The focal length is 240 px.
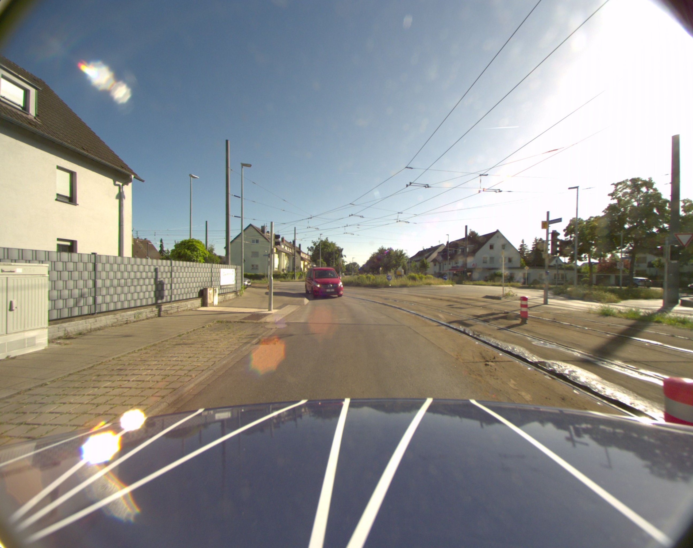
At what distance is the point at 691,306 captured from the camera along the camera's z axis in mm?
12609

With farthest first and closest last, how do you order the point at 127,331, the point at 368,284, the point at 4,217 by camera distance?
the point at 368,284
the point at 4,217
the point at 127,331

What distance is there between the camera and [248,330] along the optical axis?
24.0 ft

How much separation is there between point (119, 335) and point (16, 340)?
6.66 ft

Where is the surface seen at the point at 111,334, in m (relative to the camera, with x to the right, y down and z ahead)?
(-5.94, 1.46, 6.12)

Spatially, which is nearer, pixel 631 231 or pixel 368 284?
pixel 368 284

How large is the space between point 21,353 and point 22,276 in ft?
4.37

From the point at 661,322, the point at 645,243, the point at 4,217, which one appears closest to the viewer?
the point at 661,322

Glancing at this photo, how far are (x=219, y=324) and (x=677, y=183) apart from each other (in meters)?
25.6

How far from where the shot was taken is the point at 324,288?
47.4 ft

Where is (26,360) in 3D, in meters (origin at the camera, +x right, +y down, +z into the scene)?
(-5.62, 1.46, 4.26)

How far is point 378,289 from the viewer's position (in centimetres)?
2305

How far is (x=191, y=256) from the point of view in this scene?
571 inches

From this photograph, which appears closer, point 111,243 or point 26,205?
point 26,205

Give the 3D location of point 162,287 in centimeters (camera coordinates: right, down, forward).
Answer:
(-614, 36, 807)

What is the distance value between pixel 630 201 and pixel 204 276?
1826 inches

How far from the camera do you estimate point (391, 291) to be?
68.3 ft

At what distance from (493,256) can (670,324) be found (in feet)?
157

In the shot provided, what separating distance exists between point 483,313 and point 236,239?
52904 mm

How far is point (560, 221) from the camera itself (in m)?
11.0

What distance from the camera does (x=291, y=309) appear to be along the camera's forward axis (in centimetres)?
1107

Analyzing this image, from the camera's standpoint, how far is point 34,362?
4277 mm

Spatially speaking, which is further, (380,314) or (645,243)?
(645,243)
